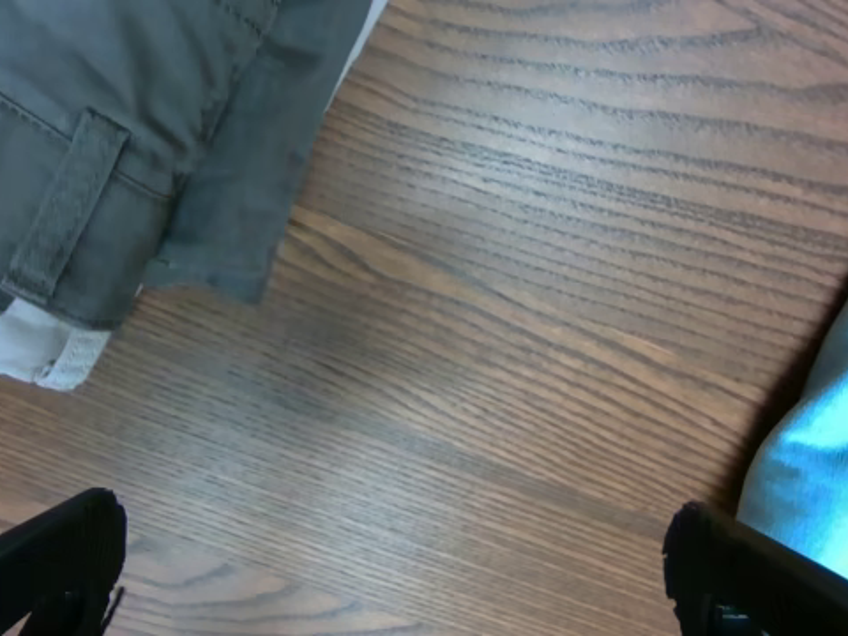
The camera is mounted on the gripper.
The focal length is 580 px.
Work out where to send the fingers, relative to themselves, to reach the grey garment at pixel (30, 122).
3.3 inches to the left, 2.2 inches up and 2.6 inches forward
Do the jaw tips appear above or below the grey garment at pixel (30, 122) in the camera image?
below
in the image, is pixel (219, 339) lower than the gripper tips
no
